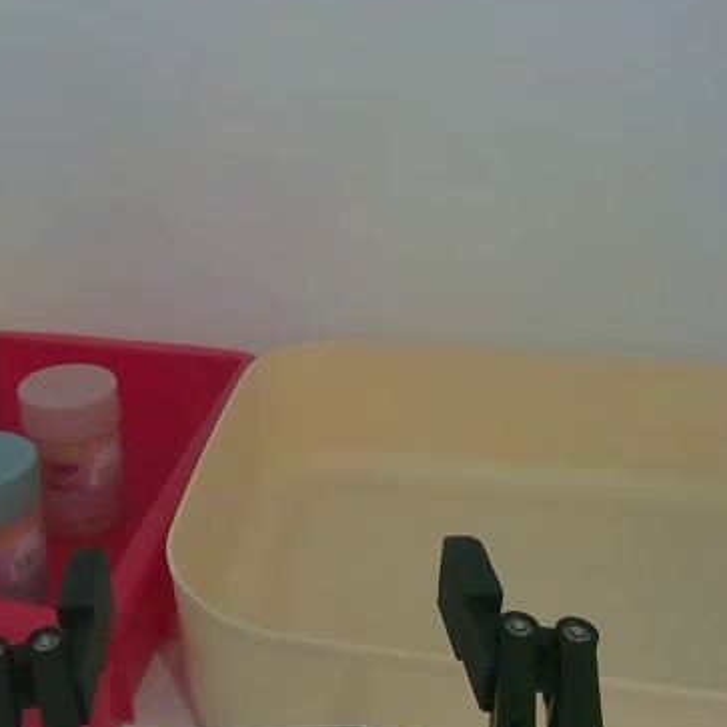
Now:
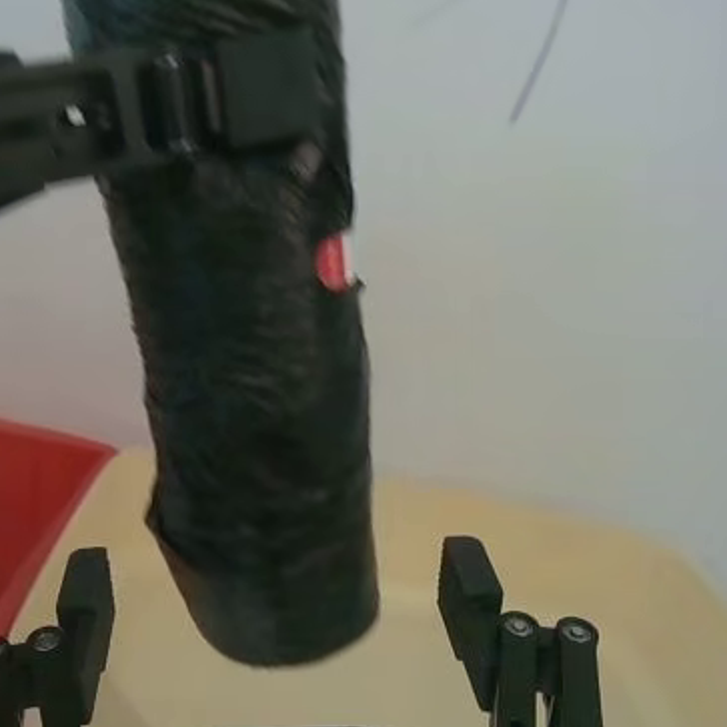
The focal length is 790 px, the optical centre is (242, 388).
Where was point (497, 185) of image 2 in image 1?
out of view
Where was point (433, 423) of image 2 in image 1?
[603, 291]
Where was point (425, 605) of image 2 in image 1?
[614, 492]
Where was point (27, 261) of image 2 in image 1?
[137, 169]
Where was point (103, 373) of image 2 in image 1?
[229, 280]
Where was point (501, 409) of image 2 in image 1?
[684, 264]
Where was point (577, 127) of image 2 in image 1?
out of view
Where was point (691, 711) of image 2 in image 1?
out of view
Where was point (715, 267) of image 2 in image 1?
out of view
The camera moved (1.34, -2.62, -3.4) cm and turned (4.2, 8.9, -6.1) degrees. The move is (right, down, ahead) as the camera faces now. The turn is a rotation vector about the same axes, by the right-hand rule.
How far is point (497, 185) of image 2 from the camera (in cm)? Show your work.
In image 1: out of view, so can't triangulate
Depth: about 44.4 cm
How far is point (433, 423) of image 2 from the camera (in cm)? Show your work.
In image 1: (603, 291)
Lens distortion: small
Corrected for the turn = (603, 291) rotated by (-4.2, -8.9, 6.1) degrees = (467, 383)
Shift in y = 383 - 423 = -40 px
Pixels from centre = 383 - 388 = -5 px
Depth = (focal length * move down - pixels from centre * move ahead) / shift = (790 * (-2.62) - (-5) * (-3.4)) / (-40) = (-2069.8 - 17) / (-40) = -2086.8 / (-40) = 52.2 cm
